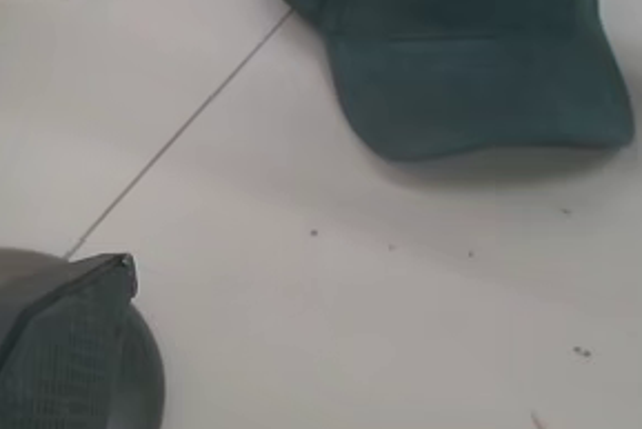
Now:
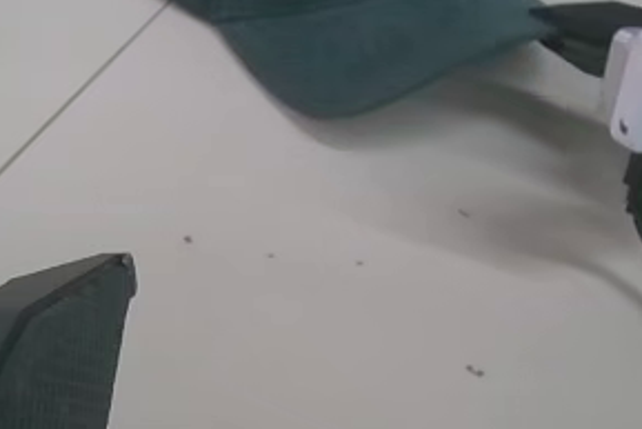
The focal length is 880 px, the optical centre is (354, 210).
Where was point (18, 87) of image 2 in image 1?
[154, 99]
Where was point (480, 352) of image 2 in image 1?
[588, 335]
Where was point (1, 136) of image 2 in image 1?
[142, 142]
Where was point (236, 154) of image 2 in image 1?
[353, 158]
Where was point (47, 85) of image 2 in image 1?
[179, 97]
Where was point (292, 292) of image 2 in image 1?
[412, 280]
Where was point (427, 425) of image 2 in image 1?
[542, 399]
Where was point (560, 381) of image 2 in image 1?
out of view
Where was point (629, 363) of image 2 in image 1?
out of view
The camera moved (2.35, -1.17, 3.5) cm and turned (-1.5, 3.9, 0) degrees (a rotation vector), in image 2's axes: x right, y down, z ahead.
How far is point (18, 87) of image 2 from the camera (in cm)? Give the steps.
Same point in image 1: (154, 99)
Lens distortion: small
Without the rotation = (154, 99) rotated by (1.5, -3.9, 0) degrees = (89, 73)
Disparity in x = 89 - 18 = 71 px
Pixels from centre = 89 - 354 = -265 px
Depth = (focal length * move right - pixels from centre * move ahead) / disparity = (880 * 2.35 - (-265) * 3.5) / 71 = (2068 - (-927.5)) / 71 = 2995.5 / 71 = 42.2 cm
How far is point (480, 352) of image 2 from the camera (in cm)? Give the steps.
Same point in image 1: (588, 335)
Lens distortion: small
Without the rotation = (588, 335) rotated by (1.5, -3.9, 0) degrees = (524, 310)
Disparity in x = 524 - 480 = 44 px
Pixels from centre = 524 - 354 = 170 px
Depth = (focal length * move right - pixels from centre * move ahead) / disparity = (880 * 2.35 - 170 * 3.5) / 44 = (2068 - 595) / 44 = 1473 / 44 = 33.5 cm
